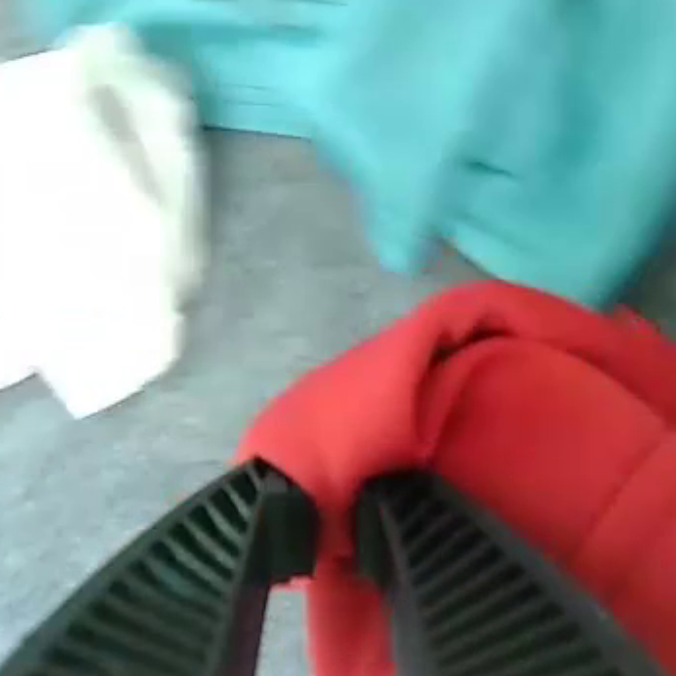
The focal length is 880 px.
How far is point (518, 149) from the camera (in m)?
0.284
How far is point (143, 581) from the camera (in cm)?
10.0
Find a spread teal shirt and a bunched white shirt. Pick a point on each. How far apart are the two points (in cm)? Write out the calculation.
Spread teal shirt: pixel (440, 65), depth ≈ 27.3 cm
Bunched white shirt: pixel (10, 241), depth ≈ 31.5 cm
Offset across the image ≈ 15.8 cm
Depth offset = 31.5 - 27.3 = 4.2 cm
Total distance = √(offset across the image² + depth offset²) = √(15.8² + 4.2²) = 16.3 cm
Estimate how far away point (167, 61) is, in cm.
33.0
